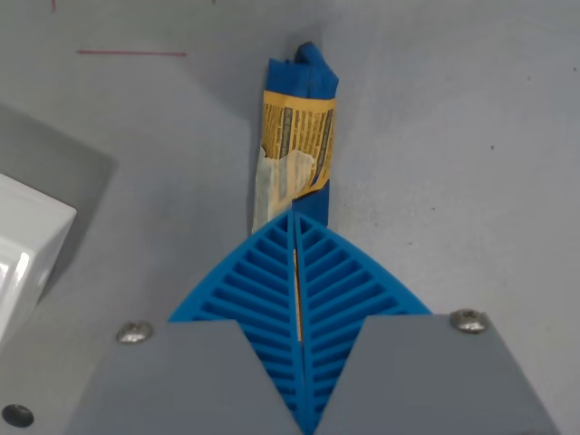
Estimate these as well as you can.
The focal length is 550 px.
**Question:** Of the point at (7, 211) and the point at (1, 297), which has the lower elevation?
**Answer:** The point at (7, 211)

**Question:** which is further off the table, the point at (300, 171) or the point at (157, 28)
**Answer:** The point at (300, 171)

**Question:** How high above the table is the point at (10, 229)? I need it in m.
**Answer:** 0.037 m

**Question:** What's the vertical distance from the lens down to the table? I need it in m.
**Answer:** 0.242 m

